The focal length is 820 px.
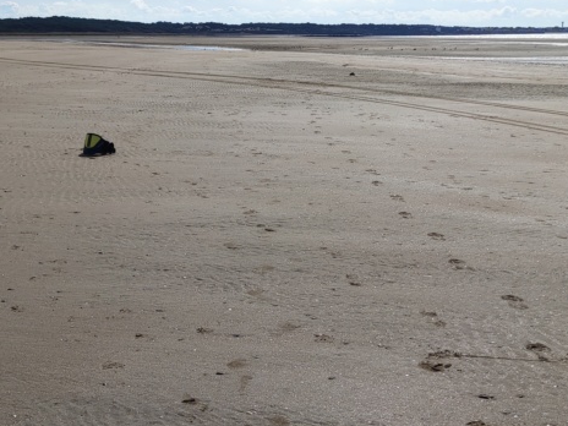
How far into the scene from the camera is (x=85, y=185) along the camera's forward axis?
8.96 metres

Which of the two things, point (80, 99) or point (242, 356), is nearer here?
point (242, 356)

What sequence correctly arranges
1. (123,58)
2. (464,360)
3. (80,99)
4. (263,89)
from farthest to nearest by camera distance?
1. (123,58)
2. (263,89)
3. (80,99)
4. (464,360)

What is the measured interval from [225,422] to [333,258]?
278cm

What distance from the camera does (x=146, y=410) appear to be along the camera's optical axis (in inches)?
167

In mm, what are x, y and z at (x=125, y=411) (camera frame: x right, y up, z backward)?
(-809, -1009, -4225)

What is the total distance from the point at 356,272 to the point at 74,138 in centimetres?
679

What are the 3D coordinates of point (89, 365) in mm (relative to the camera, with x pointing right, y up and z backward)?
(-1110, -873, -4701)

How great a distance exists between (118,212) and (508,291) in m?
3.62

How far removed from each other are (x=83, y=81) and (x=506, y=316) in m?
19.3

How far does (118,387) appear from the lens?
14.7ft

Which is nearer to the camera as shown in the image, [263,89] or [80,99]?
[80,99]

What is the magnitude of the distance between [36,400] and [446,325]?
2.63 meters

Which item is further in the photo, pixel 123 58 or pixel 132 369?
pixel 123 58

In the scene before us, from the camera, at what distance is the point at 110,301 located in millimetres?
5676

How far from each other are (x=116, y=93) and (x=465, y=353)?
15.6m

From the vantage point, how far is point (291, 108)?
17031mm

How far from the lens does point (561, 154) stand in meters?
11.9

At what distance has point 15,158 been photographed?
10314 mm

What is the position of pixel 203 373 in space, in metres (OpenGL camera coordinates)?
(-0.45, -0.89, -4.68)

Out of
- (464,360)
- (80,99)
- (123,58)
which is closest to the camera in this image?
(464,360)

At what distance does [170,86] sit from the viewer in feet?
72.5

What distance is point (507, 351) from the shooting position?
5.18m
